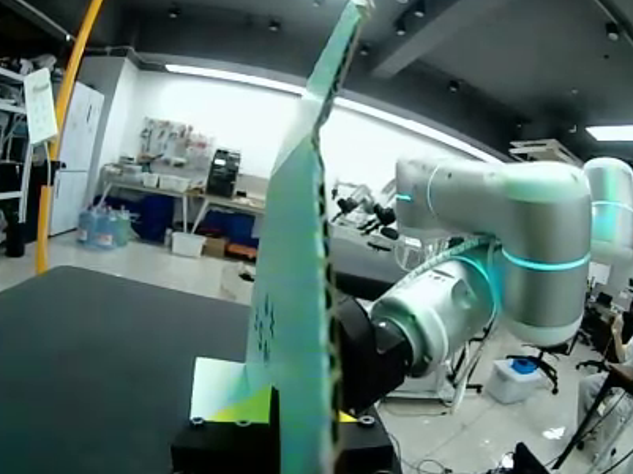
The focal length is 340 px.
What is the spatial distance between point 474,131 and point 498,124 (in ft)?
1.804

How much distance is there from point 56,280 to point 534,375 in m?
2.935

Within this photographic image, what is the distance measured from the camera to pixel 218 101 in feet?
15.131

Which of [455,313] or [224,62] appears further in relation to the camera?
[224,62]

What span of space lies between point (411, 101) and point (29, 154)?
4.927 meters

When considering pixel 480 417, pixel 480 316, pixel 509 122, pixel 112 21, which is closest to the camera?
pixel 480 316

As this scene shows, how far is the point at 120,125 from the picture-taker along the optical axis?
13.780 ft

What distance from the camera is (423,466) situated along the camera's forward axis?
4.030ft

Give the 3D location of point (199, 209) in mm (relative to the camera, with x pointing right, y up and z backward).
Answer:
(-1593, 400, -4379)

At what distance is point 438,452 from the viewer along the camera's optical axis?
134.8cm

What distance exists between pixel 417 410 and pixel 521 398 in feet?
3.572

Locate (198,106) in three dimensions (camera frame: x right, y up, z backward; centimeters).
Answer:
(-173.8, 201.6, -456.8)

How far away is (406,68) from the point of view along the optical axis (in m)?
4.380

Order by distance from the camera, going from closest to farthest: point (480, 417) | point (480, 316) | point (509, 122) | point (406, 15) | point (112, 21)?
point (480, 316)
point (480, 417)
point (406, 15)
point (112, 21)
point (509, 122)

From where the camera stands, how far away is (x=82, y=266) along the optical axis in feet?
8.630

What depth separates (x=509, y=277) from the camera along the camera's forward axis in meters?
0.299

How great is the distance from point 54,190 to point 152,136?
1.849 m

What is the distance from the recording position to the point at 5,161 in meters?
2.205

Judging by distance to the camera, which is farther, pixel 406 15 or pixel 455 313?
pixel 406 15

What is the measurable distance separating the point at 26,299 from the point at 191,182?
4.229 meters

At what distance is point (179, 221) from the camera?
14.250ft

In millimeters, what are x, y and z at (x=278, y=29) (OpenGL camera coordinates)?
(-446, 2900, -3969)

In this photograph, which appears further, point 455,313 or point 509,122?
point 509,122
